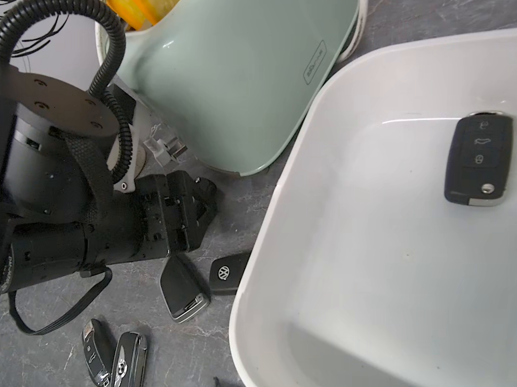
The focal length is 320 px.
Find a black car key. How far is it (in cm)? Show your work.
Pixel: (482, 138)
Edges: (472, 205), (486, 112)
Size in pixels = sqrt((486 - 472)^2 + (205 - 112)^2) = 94 px
Actual size: about 6.7 cm
Distance = focal length * actual size / size in pixels = 320 * 6.7 / 94 = 22.8 cm
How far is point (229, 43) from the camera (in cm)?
23.8
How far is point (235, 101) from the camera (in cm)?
26.7
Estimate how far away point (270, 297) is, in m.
0.250
